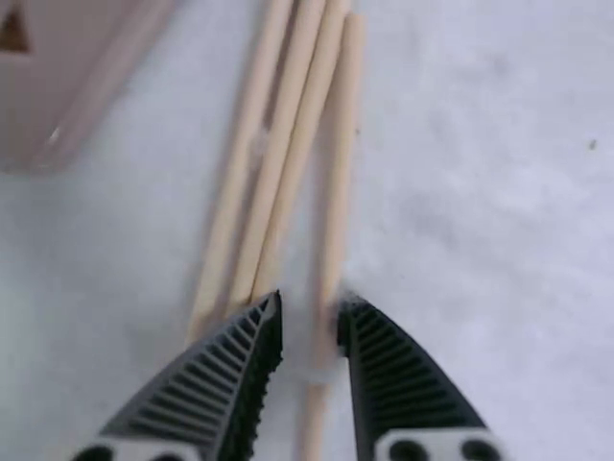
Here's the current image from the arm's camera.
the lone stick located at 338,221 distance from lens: 11.6 cm
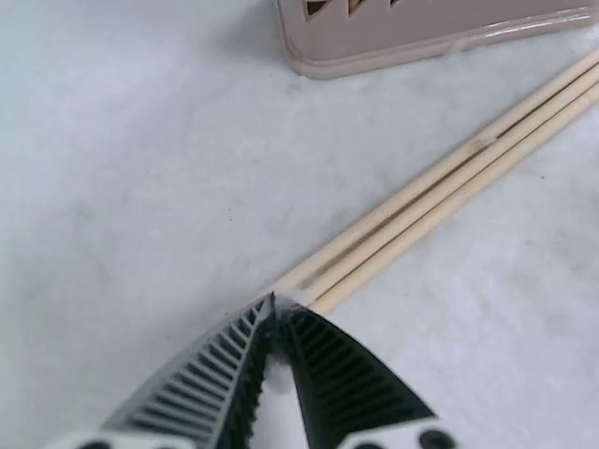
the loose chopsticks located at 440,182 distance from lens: 15.2 cm
